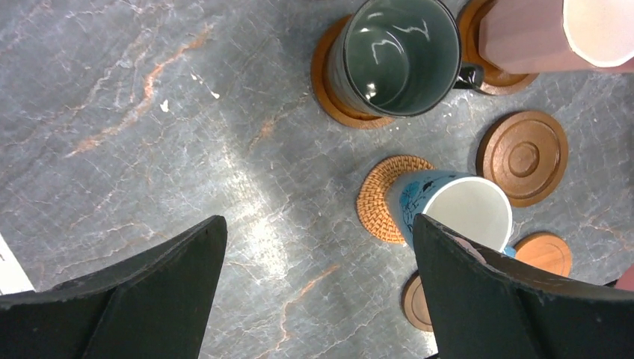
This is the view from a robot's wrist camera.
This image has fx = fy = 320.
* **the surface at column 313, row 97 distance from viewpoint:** 0.320 meters
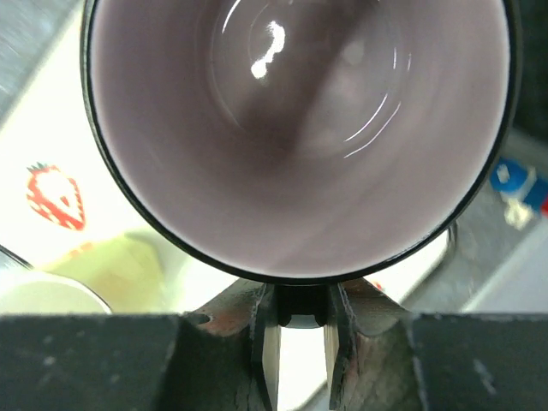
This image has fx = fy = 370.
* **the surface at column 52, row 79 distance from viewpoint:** 0.306 meters
